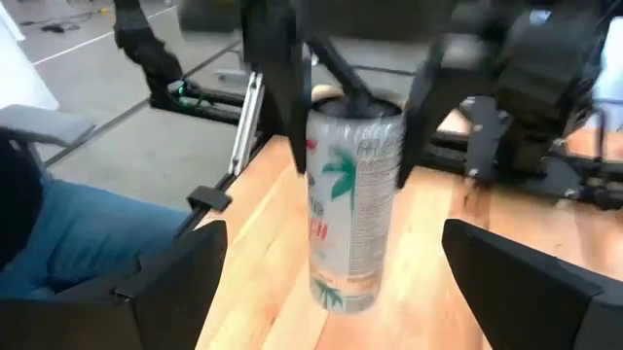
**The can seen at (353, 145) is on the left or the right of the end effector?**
right

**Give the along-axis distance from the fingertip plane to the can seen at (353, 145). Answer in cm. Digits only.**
6.3

